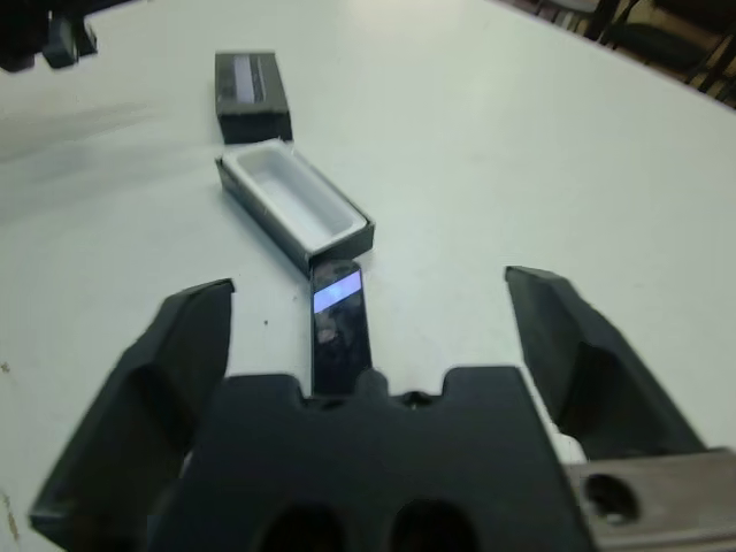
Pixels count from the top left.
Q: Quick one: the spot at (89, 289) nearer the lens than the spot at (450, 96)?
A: Yes
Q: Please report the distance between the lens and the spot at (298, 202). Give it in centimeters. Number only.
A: 22.7
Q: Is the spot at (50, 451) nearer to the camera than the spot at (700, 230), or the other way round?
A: spot at (50, 451)
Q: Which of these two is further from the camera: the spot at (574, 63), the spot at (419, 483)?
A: spot at (574, 63)
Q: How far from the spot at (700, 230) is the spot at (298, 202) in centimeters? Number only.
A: 30.9
